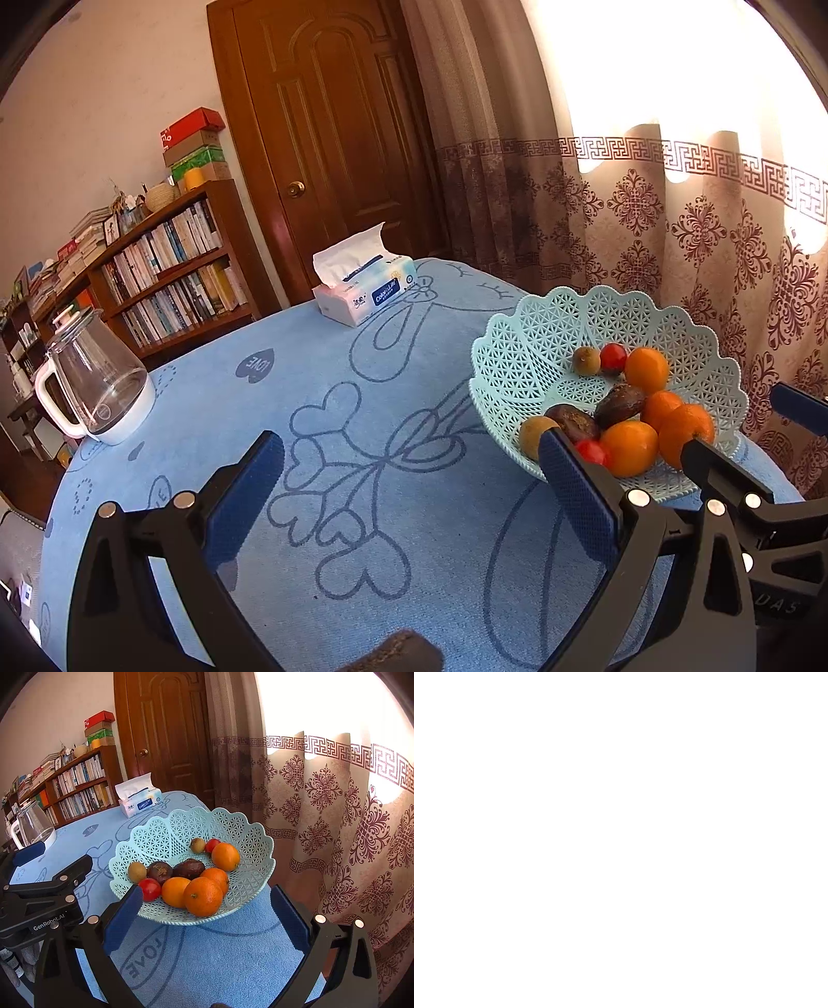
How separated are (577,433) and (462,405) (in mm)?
106

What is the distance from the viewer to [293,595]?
146 millimetres

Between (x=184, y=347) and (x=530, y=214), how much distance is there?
1550 millimetres

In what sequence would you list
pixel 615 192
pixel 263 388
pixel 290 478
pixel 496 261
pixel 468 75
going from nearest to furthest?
pixel 290 478
pixel 263 388
pixel 615 192
pixel 468 75
pixel 496 261

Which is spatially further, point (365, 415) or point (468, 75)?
point (468, 75)

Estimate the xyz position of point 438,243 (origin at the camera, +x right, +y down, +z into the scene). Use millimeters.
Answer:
(122, -433, 1362)

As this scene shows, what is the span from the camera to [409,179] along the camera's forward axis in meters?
1.218

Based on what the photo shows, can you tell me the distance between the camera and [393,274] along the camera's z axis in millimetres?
437

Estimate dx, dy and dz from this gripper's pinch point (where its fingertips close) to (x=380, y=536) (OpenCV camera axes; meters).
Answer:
(-0.019, 0.093, 0.048)

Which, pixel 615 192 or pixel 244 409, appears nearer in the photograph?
pixel 244 409

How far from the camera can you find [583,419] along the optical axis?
0.614 feet

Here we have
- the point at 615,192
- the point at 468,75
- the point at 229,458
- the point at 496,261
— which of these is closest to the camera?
the point at 229,458

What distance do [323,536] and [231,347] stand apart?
373 millimetres

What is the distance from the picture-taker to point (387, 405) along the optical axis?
0.926ft

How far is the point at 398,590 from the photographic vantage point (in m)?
0.145

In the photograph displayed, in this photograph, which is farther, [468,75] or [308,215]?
[308,215]

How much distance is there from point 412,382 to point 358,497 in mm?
124

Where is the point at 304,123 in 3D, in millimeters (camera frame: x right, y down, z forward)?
(-430, -888, 1026)

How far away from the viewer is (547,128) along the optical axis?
0.684 metres

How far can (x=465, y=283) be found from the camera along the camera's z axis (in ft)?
1.461

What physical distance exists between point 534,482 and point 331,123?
1.366 meters

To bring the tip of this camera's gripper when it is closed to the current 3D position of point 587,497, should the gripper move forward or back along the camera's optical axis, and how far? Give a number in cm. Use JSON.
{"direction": "back", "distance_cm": 5.9}

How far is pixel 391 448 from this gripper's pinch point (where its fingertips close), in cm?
12.2

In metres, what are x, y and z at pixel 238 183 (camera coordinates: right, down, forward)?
(-0.735, -0.674, 1.089)

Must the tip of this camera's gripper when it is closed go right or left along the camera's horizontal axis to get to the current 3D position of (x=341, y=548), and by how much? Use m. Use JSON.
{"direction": "left", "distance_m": 0.045}

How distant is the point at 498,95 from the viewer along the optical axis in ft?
2.283

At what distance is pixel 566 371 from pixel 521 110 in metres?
0.815
